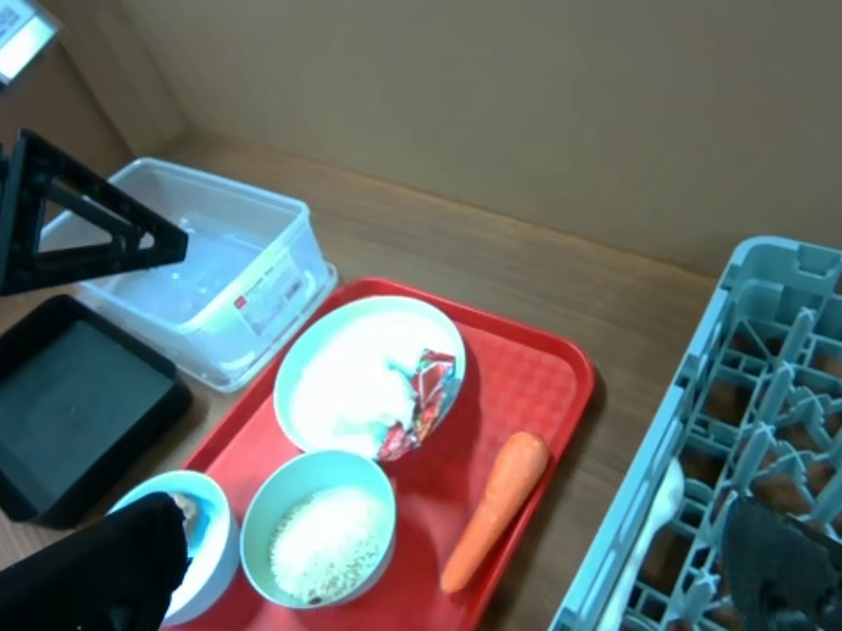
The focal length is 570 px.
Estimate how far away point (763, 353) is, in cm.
47.5
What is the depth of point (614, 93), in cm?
47.3
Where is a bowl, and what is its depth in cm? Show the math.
Position in the image: (320, 472)
Edge pixels: (242, 530), (393, 530)
Apparent size = 393 − 242 = 151 px
Physical size ≈ 11.6 cm
Depth = focal length × physical size / apparent size = 570 × 11.6 / 151 = 43.8 cm
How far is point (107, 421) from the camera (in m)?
0.579
